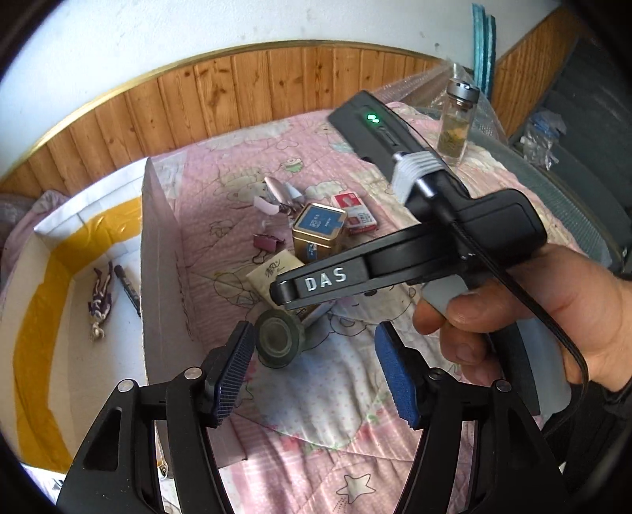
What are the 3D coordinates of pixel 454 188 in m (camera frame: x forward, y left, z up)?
(0.084, -0.057, 0.030)

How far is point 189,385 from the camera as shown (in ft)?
0.218

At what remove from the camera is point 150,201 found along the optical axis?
186mm

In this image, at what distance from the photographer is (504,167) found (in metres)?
0.437

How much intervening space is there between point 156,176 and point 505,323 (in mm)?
337

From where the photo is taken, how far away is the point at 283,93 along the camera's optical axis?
21.16 inches

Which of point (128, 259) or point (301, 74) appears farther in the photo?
point (301, 74)

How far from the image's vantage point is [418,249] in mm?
95

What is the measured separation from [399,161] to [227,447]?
19.9 cm

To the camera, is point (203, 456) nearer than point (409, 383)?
Yes

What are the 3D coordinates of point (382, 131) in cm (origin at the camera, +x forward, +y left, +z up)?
(10.1, -3.3, 6.2)

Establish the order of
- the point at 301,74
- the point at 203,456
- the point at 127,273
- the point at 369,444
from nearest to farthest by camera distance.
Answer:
the point at 203,456 → the point at 369,444 → the point at 127,273 → the point at 301,74

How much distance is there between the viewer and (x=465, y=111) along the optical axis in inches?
13.46

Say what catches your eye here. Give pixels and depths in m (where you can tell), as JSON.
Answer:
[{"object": "glass bottle", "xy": [456, 127]}, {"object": "wooden panel wall", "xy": [237, 91], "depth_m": 0.486}, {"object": "cardboard box", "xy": [158, 253], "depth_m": 0.169}, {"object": "black marker", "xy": [128, 289], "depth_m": 0.242}, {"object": "green tape roll", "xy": [279, 340], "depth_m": 0.195}]

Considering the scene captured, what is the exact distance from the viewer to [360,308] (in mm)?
231

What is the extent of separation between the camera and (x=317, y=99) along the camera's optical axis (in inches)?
23.10

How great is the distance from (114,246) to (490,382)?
432mm

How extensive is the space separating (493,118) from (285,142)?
2.774 ft
